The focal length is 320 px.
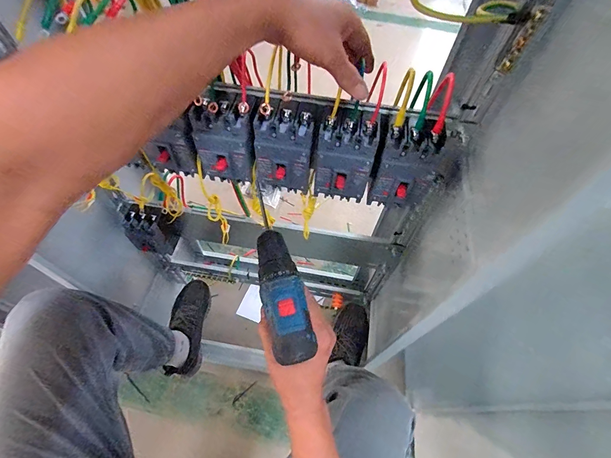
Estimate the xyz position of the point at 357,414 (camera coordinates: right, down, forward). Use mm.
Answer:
(71, 251, 428)

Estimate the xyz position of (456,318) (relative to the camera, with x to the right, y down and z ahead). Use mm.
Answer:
(469, 279, 984)

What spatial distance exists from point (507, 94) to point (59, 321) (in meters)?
1.116

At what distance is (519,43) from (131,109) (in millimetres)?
367

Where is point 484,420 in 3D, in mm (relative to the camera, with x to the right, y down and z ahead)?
(448, 480, 793)

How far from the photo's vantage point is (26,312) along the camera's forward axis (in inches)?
18.49

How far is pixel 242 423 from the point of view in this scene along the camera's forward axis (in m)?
1.028

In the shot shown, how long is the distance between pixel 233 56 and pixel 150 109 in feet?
0.294

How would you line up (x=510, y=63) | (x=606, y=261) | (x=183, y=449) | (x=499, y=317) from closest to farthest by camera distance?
(x=510, y=63) < (x=606, y=261) < (x=499, y=317) < (x=183, y=449)

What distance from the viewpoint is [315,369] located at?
0.367 metres

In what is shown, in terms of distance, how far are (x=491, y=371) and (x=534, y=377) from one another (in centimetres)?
11.9

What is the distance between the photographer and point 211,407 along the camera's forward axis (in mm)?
1069

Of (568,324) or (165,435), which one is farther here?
(165,435)

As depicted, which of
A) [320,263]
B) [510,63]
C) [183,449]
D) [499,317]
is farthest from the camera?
[320,263]

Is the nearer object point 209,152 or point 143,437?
point 209,152

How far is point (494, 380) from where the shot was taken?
79.7cm

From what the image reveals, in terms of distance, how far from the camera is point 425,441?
0.959m

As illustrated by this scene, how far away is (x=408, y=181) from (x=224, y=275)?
2.434 ft

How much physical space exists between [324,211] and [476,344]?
0.796 metres

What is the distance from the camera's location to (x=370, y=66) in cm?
40.9

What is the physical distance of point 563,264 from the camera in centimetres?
76.0

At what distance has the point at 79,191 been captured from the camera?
0.219 metres
